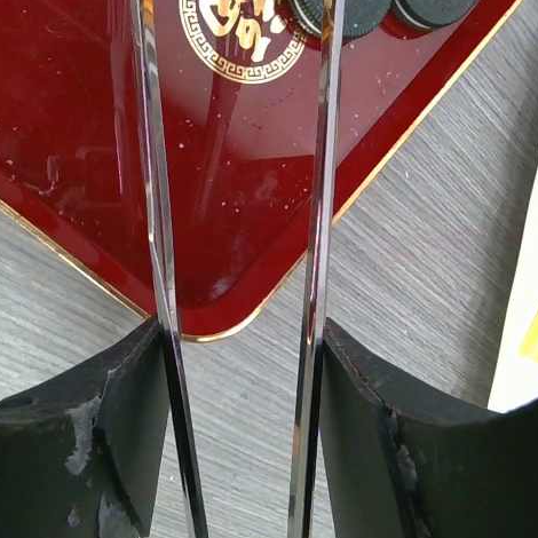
Compute the lateral displacement of the dark red tray near [12, 88] from the center of the fingertips.
a. 82 mm right
b. 82 mm left
-> b
Estimate how much forward motion is left before the fingertips draw level with the dark red tray near [12, 88].
a. 137 mm
b. 33 mm
c. 16 mm
d. 67 mm
-> d
